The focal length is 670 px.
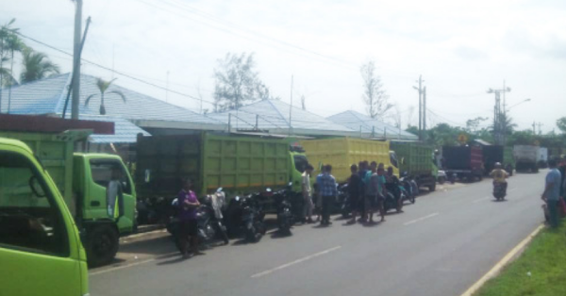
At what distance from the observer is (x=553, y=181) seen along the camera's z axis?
16078 mm

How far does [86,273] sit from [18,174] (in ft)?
2.66

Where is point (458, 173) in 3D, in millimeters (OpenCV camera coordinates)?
(11681, 1722, 44750)

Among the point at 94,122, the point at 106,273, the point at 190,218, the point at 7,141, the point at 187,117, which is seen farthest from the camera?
the point at 187,117

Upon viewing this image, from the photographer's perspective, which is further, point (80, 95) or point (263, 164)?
point (80, 95)

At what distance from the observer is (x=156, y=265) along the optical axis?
12.9m

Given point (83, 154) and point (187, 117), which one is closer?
point (83, 154)

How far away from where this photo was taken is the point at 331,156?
83.1 ft

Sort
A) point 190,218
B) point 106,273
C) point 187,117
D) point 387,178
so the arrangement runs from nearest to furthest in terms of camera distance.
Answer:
point 106,273, point 190,218, point 387,178, point 187,117

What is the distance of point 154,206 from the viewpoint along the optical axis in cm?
1644

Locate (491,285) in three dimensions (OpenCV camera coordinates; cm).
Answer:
(307, 202, 991)

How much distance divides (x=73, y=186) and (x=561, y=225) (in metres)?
11.7

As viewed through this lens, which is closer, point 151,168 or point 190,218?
point 190,218

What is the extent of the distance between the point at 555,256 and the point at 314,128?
26761 millimetres

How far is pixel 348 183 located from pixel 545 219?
5.97 metres

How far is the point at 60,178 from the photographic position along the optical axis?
34.1ft

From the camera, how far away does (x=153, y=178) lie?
1678 cm

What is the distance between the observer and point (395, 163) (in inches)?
1150

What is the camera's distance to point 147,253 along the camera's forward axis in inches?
570

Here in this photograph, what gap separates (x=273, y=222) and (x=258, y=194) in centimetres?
305

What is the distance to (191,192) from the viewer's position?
1425cm

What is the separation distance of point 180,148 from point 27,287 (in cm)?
1229

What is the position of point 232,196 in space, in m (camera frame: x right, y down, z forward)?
(-1.27, 1.22, 16.97)
